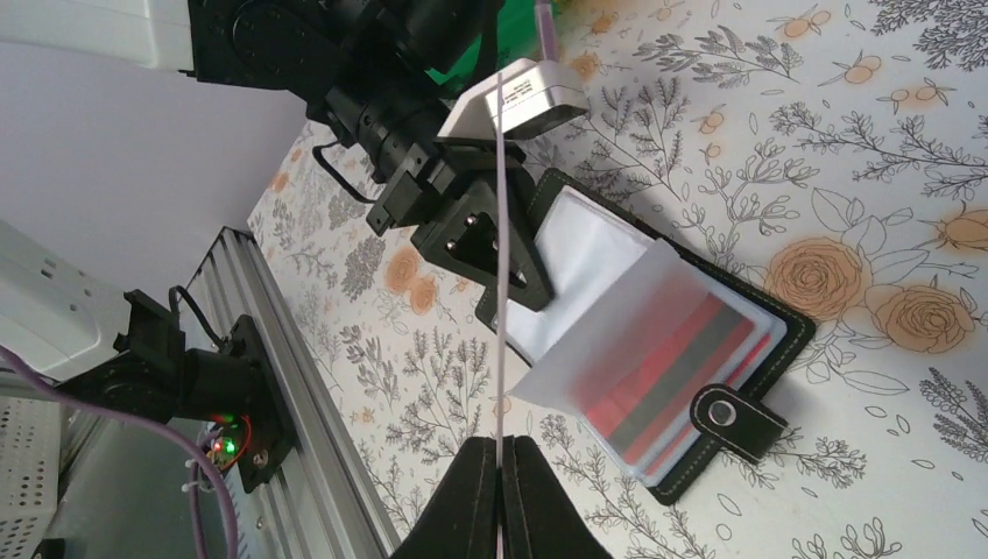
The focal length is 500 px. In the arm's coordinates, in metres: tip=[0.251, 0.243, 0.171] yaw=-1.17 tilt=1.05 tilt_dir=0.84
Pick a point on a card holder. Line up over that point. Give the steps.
Card holder: at (739, 425)
Going straight down, the gripper lands at: (738, 499)
Error right in the image ≈ 0.013 m
Error up in the image ≈ 0.025 m
Image right, in the arm's axes = (cos(yaw), sin(yaw)) = (cos(-1.17), sin(-1.17)) = (0.390, -0.921)
Image up, in the arm's axes = (-sin(yaw), cos(yaw)) = (0.921, 0.390)
Move = error right * image right + error up * image up = 0.013 * (0.390, -0.921) + 0.025 * (0.921, 0.390) = (0.028, -0.002) m
Target = tip + move = (0.251, 0.243) + (0.028, -0.002) = (0.279, 0.241) m
Distance to move = sqrt(0.028^2 + (-0.002)^2) = 0.028 m
Lined up already (within 0.02 m)? 0.028 >= 0.02, so no
